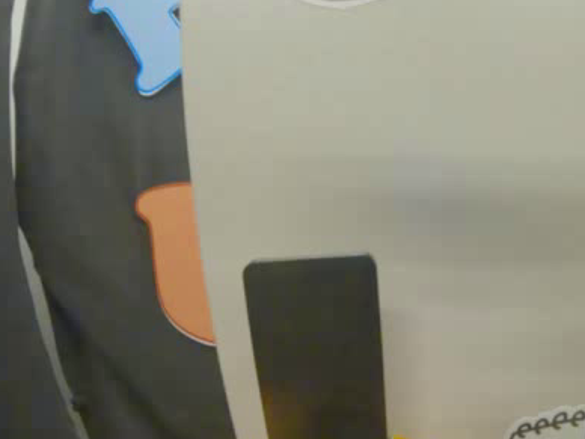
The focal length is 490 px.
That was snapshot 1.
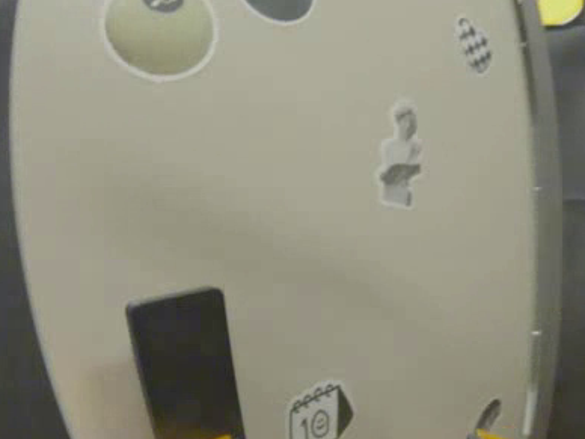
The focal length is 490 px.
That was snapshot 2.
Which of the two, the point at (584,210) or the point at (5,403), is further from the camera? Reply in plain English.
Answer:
The point at (5,403) is the farther one.
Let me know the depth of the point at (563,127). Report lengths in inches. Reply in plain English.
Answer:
Depth: 29.2 inches.
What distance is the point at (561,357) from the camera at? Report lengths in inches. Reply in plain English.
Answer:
The camera is 30.0 inches from the point at (561,357).
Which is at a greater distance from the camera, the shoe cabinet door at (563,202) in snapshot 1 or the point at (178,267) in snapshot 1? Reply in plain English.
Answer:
The point at (178,267) in snapshot 1 is further away.
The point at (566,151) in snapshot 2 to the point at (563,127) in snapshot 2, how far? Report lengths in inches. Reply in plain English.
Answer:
Straight line: 1.9 inches.
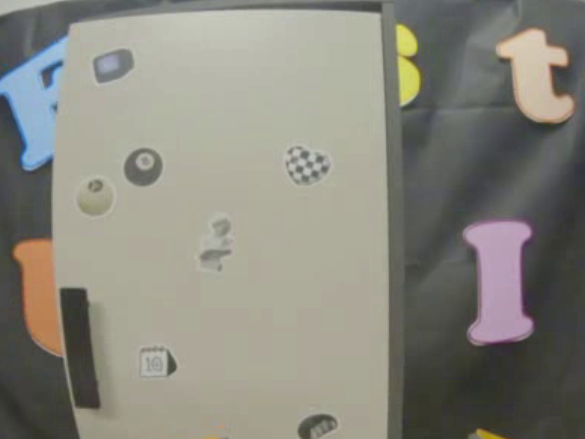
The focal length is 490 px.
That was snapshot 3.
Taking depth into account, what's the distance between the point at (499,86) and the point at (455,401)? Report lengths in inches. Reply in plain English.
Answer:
33.8 inches or so.
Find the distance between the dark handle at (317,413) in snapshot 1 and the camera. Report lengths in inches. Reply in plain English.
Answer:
It's about 4.6 inches away.
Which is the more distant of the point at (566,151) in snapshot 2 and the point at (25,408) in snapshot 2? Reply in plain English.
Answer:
My answer is the point at (25,408) in snapshot 2.
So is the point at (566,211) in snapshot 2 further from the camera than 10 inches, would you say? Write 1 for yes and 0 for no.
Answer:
1
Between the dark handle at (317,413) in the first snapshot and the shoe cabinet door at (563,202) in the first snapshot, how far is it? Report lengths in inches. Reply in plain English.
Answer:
Straight line: 4.0 inches.
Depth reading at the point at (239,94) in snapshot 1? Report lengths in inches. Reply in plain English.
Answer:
I'd estimate 5.8 inches.
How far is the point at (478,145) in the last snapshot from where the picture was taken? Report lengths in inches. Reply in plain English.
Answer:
I'd say 41.1 inches.
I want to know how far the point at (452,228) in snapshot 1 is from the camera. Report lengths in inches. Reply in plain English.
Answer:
The point at (452,228) in snapshot 1 sits about 5.5 inches away.
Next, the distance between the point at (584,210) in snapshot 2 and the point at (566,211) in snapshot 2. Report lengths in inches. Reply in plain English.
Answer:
Around 1.3 inches, point to point.
